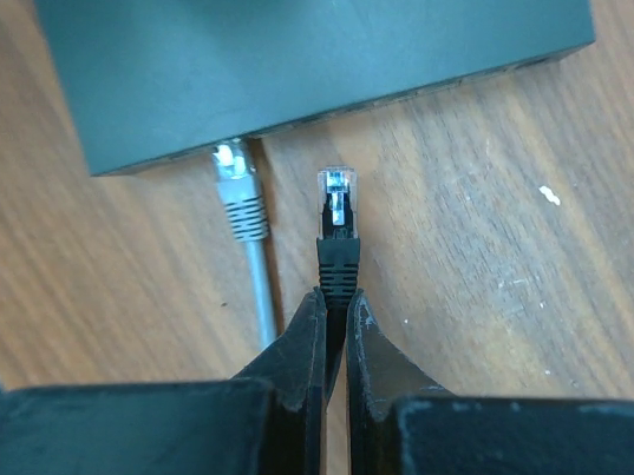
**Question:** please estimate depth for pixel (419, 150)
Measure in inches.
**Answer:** 6.4 in, roughly.

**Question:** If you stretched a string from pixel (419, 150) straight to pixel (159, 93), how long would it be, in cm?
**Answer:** About 8.7 cm.

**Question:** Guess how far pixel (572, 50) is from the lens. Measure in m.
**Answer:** Around 0.133 m.

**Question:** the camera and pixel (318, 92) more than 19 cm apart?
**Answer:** no

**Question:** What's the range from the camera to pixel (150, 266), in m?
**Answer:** Around 0.179 m.

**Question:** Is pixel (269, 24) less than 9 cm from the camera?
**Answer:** no

